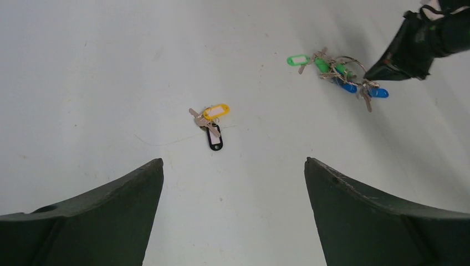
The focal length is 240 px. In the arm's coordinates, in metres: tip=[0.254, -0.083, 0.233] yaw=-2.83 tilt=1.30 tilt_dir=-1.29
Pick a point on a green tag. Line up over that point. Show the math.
Green tag: pixel (297, 60)
Going straight down, the gripper lands at: (214, 209)
Gap right in the picture: about 0.161 m
Gap up in the picture: about 0.300 m
Picture right, in the arm's axes = (cos(yaw), sin(yaw)) = (cos(-2.83), sin(-2.83)) = (-0.952, -0.307)
Picture up, in the arm's axes = (-sin(yaw), cos(yaw)) = (0.307, -0.952)
Move = gap right * picture right + gap up * picture up = 0.161 * (-0.952, -0.307) + 0.300 * (0.307, -0.952) = (-0.061, -0.335) m
Target = tip + move = (0.254, -0.083) + (-0.061, -0.335) = (0.193, -0.418) m
Length of the move = sqrt((-0.061)^2 + (-0.335)^2) = 0.341 m
Lined up to begin with (within 0.02 m)? 0.341 >= 0.02, so no
